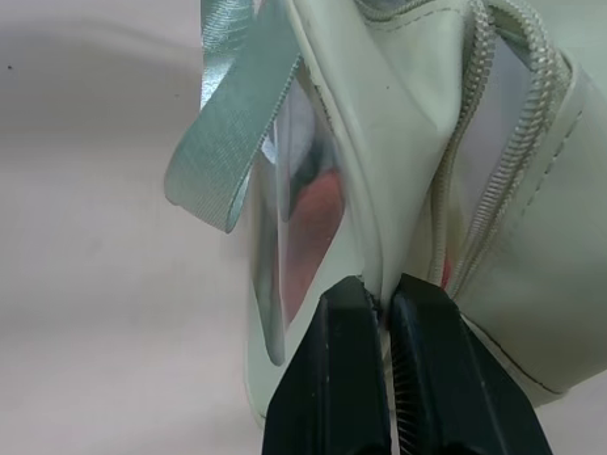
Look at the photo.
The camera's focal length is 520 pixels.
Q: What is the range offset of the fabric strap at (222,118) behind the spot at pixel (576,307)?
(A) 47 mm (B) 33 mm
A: (B)
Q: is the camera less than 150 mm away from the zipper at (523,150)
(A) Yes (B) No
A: (A)
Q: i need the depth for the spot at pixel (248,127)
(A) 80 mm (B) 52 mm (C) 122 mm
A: (C)
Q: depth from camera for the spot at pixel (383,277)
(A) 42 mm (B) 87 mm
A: (B)
